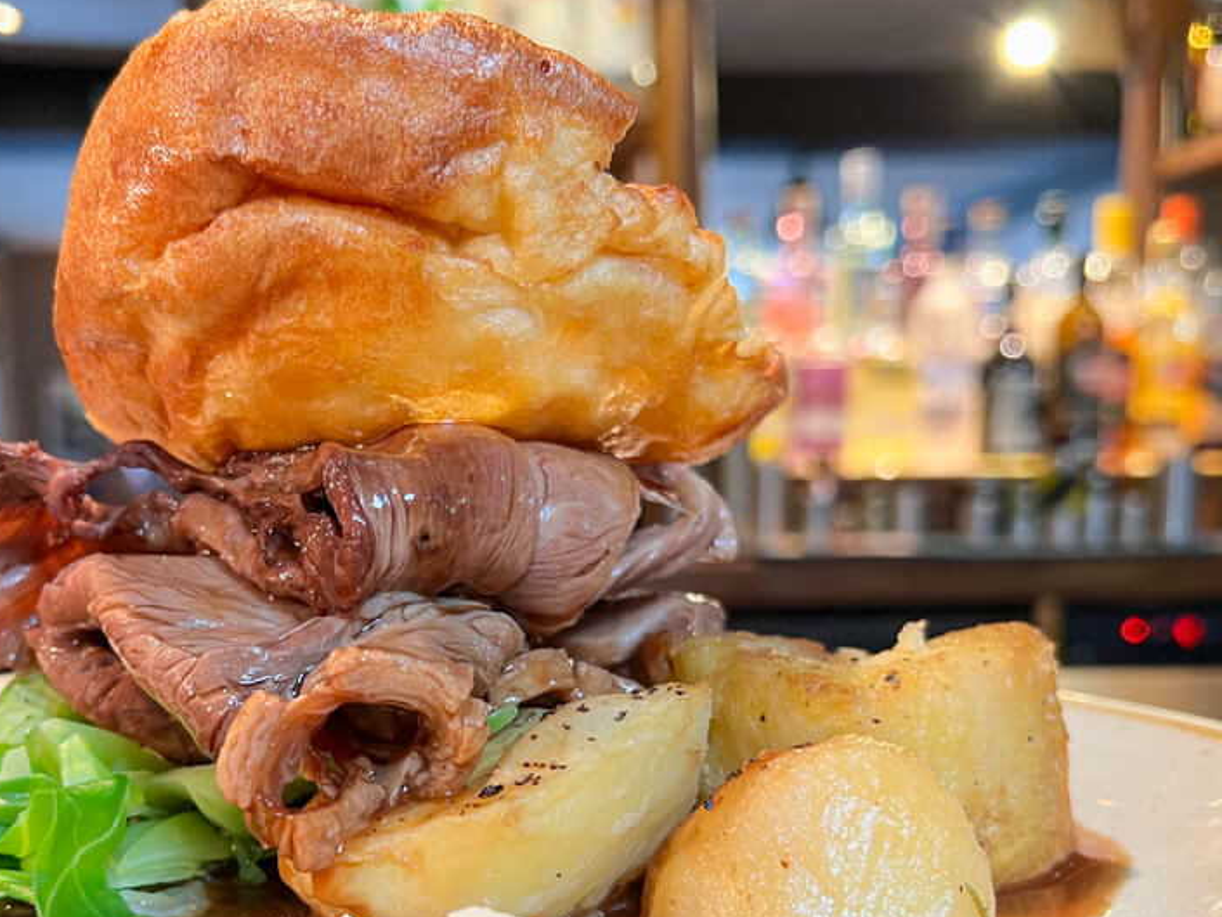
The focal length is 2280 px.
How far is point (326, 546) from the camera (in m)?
0.820
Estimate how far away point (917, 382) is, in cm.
202.4
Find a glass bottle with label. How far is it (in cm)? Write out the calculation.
Location: (803, 333)
Endpoints: (793, 184), (819, 472)
Size in pixels = √((819 − 793)² + (472 − 184)²) = 289 px
True size ≈ 25.6 cm
Distance from the camera = focal length × true size / size in pixels = 2280 × 25.6 / 289 = 202.0 cm
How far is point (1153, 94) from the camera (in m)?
2.061
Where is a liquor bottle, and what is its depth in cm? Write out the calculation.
Location: (869, 323)
Endpoints: (858, 148), (879, 475)
Size in pixels = √((879 − 858)² + (475 − 148)²) = 328 px
True size ≈ 29.5 cm
Distance from the camera = focal length × true size / size in pixels = 2280 × 29.5 / 328 = 205.1 cm
